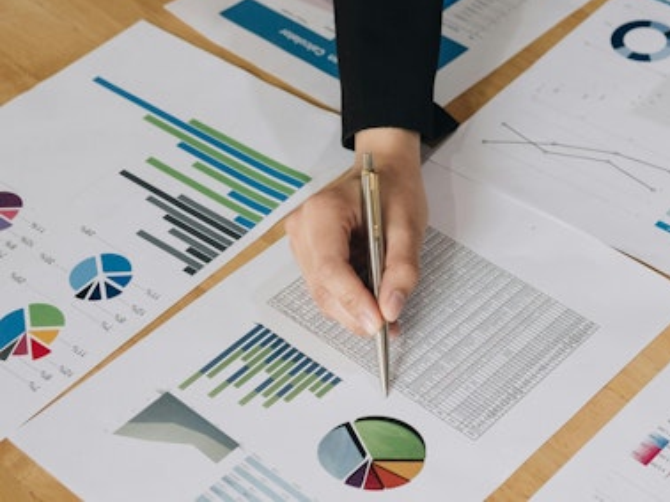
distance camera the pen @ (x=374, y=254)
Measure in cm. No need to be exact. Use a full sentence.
The camera is separated from the pen @ (x=374, y=254) by 114 cm.
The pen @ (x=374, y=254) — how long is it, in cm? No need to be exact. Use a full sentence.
The longest measurement of the pen @ (x=374, y=254) is around 14 cm.
